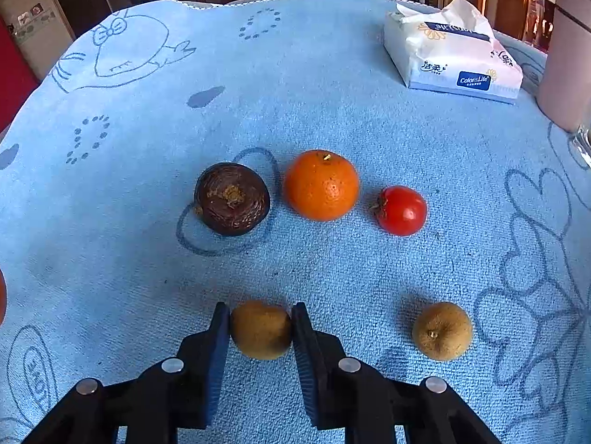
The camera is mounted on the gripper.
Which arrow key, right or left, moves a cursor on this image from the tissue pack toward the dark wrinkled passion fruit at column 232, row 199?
left
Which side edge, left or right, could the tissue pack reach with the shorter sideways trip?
right
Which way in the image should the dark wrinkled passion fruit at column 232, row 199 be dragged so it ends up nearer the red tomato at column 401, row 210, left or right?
right
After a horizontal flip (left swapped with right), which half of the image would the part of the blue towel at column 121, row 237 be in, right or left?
right
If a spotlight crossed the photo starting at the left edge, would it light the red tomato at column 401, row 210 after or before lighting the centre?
after
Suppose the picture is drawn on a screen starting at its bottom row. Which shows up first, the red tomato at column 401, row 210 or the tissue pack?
the red tomato
